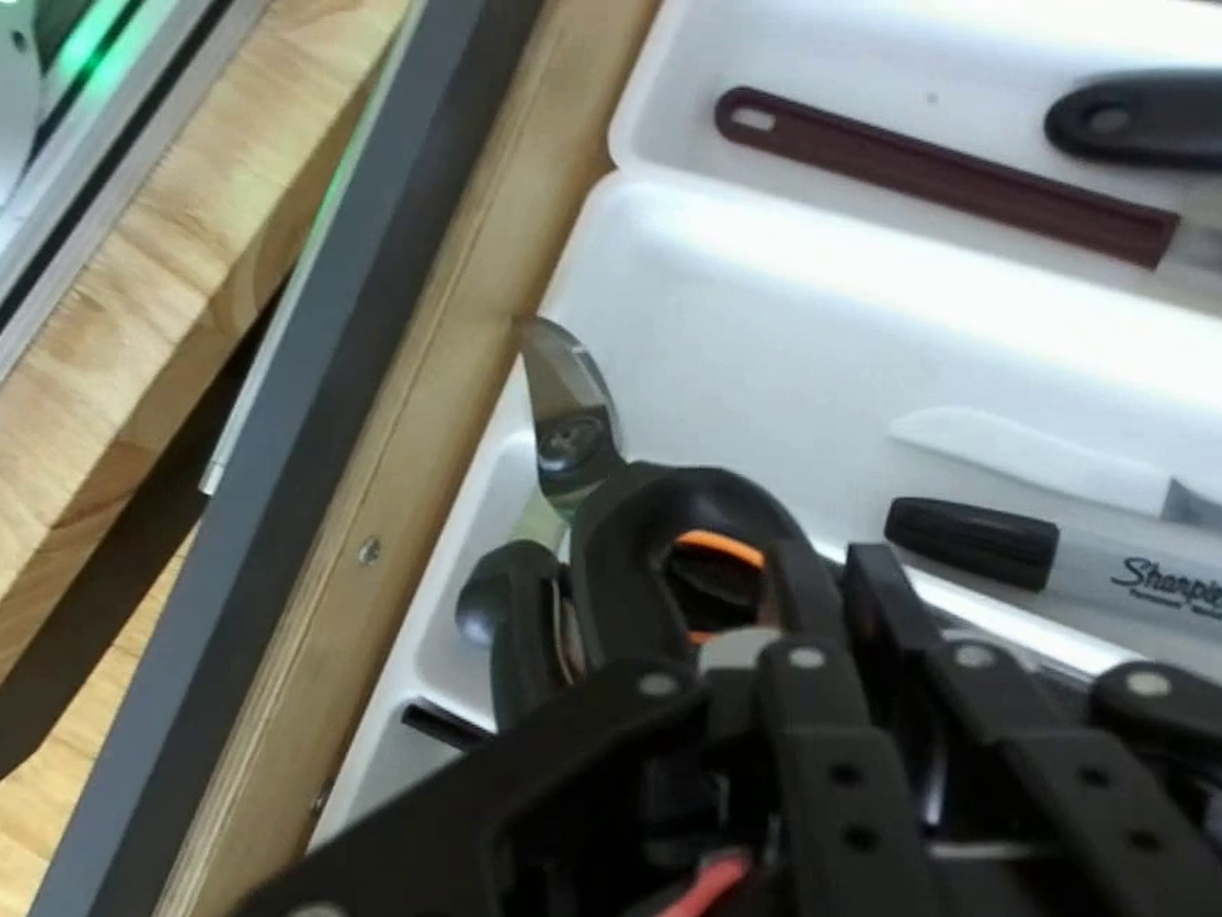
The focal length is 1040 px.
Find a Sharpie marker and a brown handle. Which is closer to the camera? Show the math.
Sharpie marker: at (1217, 603), depth ~ 30.2 cm
Brown handle: at (766, 123), depth ~ 36.8 cm
Compare the depths: 30.2 < 36.8
Answer: Sharpie marker
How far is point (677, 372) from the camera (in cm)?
37.2
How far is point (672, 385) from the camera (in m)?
0.37
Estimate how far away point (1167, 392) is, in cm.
31.3
